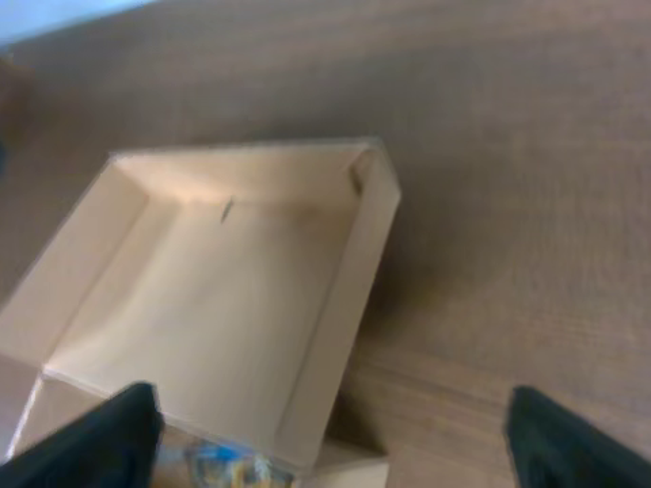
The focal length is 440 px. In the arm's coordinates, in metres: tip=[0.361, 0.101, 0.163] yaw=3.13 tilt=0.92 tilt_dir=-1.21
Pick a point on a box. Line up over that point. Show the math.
Box: pixel (193, 292)
Going straight down, the gripper lands at: (473, 421)
Offset right in the image ≈ -0.132 m
Offset up in the image ≈ 0.067 m
Image right, in the arm's axes = (cos(yaw), sin(yaw)) = (cos(3.13), sin(3.13)) = (-1.000, 0.012)
Image up, in the arm's axes = (-sin(yaw), cos(yaw)) = (-0.012, -1.000)
Move = offset right × image right + offset up × image up = -0.132 × (-1.000, 0.012) + 0.067 × (-0.012, -1.000) = (0.131, -0.069) m
Target = tip + move = (0.361, 0.101) + (0.131, -0.069) = (0.492, 0.032) m
Length of the move = √(0.131² + (-0.069)²) = 0.148 m
Lined up to begin with (within 0.02 m)? 0.148 ≥ 0.02, so no
